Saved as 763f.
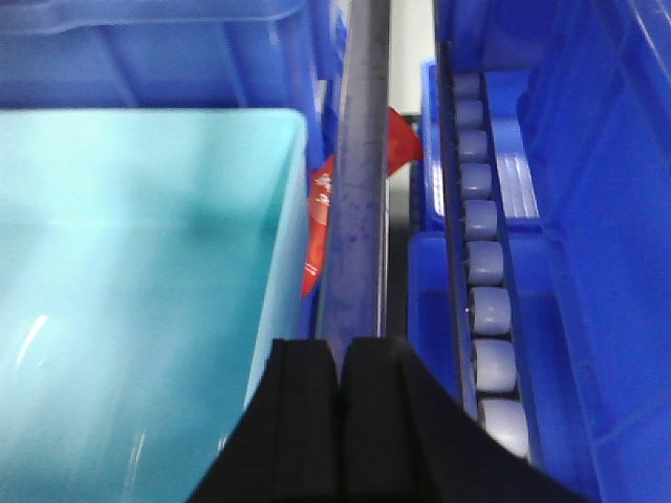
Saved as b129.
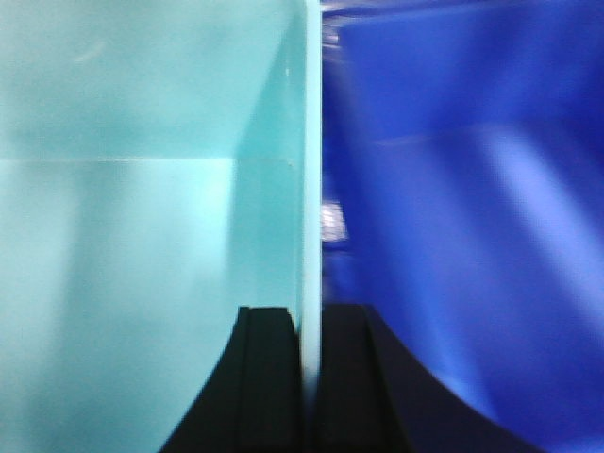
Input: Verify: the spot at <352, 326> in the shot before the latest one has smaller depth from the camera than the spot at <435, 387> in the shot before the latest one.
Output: No
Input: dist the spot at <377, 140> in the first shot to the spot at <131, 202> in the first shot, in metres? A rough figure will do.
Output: approx 0.18 meters
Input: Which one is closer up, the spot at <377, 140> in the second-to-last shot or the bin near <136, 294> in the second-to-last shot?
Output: The bin near <136, 294> in the second-to-last shot is the nearer one.
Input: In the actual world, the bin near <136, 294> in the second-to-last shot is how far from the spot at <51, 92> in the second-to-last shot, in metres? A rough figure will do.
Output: They're about 0.13 meters apart.
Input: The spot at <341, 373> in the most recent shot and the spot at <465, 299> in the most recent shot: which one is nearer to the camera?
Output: The spot at <341, 373> in the most recent shot is nearer the lens.
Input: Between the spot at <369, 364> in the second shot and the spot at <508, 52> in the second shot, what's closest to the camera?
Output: The nearer one is the spot at <369, 364> in the second shot.
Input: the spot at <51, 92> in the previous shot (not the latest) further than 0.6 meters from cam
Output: No
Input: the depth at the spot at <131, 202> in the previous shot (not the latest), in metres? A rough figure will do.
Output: It's 0.34 meters away.
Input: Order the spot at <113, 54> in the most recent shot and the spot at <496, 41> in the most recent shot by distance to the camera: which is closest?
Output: The spot at <113, 54> in the most recent shot sits closer.
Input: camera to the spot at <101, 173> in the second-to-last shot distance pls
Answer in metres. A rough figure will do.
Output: Estimated at 0.32 meters.
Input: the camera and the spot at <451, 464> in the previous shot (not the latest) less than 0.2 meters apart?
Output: Yes
